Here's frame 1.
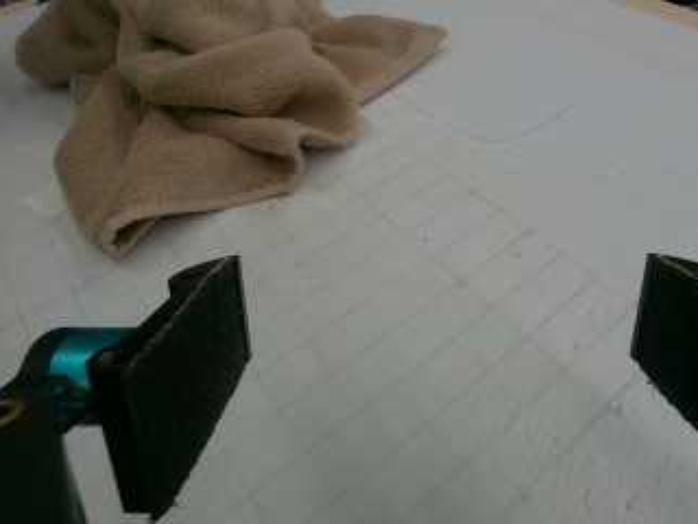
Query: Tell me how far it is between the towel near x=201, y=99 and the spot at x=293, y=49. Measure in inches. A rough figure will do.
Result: The real-world distance between the towel near x=201, y=99 and the spot at x=293, y=49 is approximately 2 inches.
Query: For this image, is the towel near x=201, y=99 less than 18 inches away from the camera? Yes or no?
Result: yes
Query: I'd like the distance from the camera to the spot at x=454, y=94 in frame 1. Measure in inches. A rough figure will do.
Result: The spot at x=454, y=94 in frame 1 sits 12 inches from the camera.
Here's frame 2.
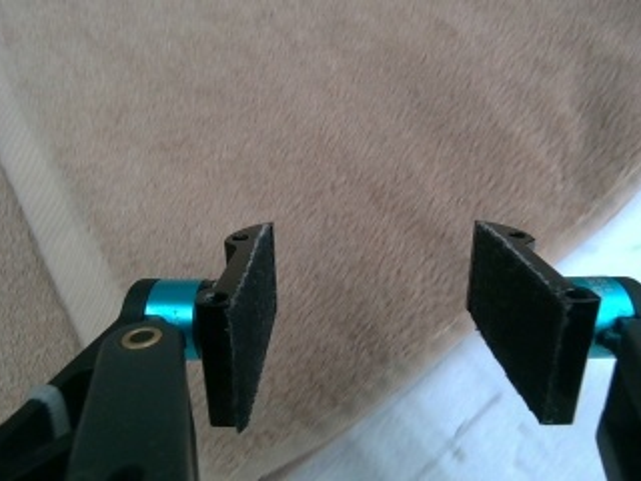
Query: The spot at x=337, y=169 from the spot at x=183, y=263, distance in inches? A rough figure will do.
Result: A string stretched from the spot at x=337, y=169 to the spot at x=183, y=263 would measure 3 inches.
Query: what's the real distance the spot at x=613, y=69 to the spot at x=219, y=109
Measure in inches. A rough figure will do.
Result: distance from the spot at x=613, y=69 to the spot at x=219, y=109 is roughly 7 inches
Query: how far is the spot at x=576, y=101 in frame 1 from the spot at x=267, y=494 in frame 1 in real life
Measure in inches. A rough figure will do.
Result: The distance from the spot at x=267, y=494 in frame 1 to the spot at x=576, y=101 in frame 1 is 11 inches.
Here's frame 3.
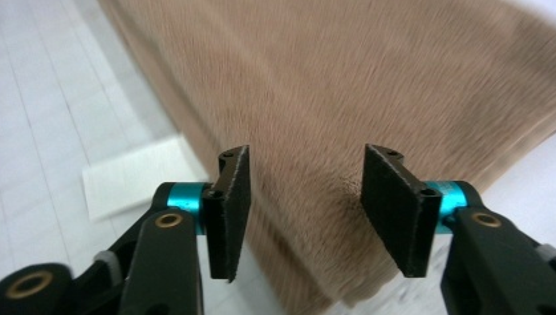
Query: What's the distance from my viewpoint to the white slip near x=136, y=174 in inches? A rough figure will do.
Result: In camera coordinates, the white slip near x=136, y=174 has a depth of 6 inches.
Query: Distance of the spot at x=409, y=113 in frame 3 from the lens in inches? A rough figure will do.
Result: The z-distance from the camera to the spot at x=409, y=113 in frame 3 is 6 inches.
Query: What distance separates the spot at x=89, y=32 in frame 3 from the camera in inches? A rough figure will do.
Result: The distance between the lens and the spot at x=89, y=32 in frame 3 is 8 inches.
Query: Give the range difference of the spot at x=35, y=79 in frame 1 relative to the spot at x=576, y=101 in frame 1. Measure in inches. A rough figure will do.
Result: Seen from the camera, the spot at x=35, y=79 in frame 1 lies further off than the spot at x=576, y=101 in frame 1 by about 3 inches.
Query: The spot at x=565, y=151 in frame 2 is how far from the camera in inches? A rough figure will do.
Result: The depth of the spot at x=565, y=151 in frame 2 is 7 inches.
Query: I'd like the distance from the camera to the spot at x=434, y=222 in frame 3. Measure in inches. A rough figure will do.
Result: The distance between the lens and the spot at x=434, y=222 in frame 3 is 3 inches.
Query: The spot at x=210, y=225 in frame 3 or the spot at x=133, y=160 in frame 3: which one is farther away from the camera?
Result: Depth comparison of the spot at x=210, y=225 in frame 3 and the spot at x=133, y=160 in frame 3: the farther is the spot at x=133, y=160 in frame 3.
